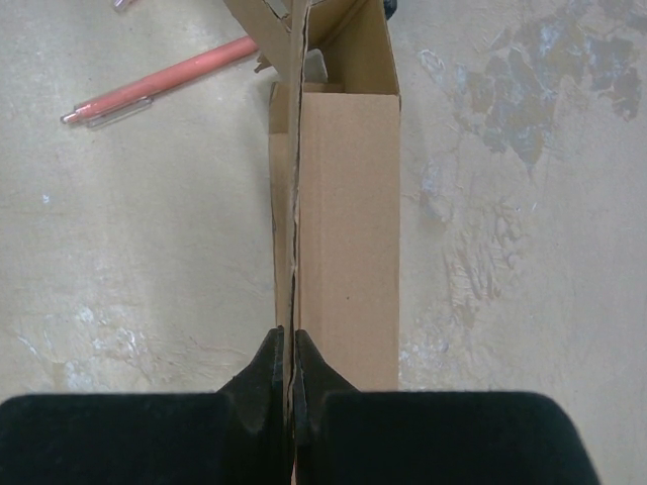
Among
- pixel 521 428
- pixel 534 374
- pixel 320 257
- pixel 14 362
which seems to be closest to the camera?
pixel 521 428

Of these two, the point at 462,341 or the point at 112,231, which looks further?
the point at 462,341

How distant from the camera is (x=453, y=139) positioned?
0.320 metres

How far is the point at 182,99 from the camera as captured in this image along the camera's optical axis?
0.287 m

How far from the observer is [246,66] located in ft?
0.960

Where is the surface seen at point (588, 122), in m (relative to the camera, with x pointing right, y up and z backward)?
(0.196, 0.089, -0.336)

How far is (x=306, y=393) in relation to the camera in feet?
0.288

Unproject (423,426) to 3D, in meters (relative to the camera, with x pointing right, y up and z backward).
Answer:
(0.007, -0.014, -0.034)

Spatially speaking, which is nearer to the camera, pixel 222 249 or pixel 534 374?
pixel 222 249

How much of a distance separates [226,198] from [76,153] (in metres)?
0.103

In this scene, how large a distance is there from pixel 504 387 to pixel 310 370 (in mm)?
288

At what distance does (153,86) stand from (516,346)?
0.318m

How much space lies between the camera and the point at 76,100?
0.276m

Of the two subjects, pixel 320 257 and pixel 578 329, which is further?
pixel 578 329

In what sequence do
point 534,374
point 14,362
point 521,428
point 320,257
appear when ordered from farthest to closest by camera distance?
1. point 534,374
2. point 14,362
3. point 320,257
4. point 521,428

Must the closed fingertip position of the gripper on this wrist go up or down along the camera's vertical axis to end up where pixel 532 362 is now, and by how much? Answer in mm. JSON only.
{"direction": "down", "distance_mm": 53}

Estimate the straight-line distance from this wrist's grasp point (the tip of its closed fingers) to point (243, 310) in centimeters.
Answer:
16.4

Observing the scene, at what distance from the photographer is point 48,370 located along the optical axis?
28.3 centimetres

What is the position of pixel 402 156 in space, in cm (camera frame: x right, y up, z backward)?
(5.5, 6.1, -31.5)

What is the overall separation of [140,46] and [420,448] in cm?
31.5

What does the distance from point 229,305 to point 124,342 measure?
7.6cm

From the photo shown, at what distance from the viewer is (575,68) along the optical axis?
1.089ft

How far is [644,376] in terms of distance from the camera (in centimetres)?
35.8

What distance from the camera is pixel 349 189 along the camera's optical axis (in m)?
0.215

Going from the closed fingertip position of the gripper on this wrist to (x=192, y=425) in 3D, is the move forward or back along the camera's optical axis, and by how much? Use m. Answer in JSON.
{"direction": "back", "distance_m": 0.113}

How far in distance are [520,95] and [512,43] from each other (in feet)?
0.121

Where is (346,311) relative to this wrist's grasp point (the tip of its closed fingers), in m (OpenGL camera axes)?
(0.023, 0.003, -0.074)
